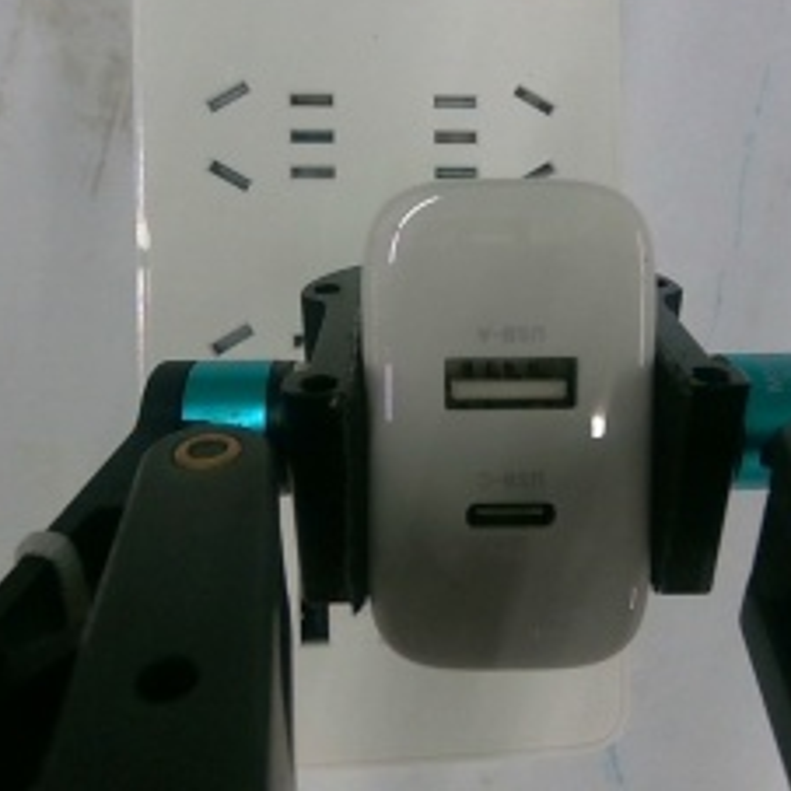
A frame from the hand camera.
Operator: What's the end-to-end length of the white charger? Give it in m. Leave out the unit.
Robot: 0.058
Operator: Planning a pinch grasp on the white charger: how wide is it? Give it in m. Leave out the unit.
Robot: 0.032
Operator: quick check: the power strip or the white charger closer to cam?
Robot: white charger
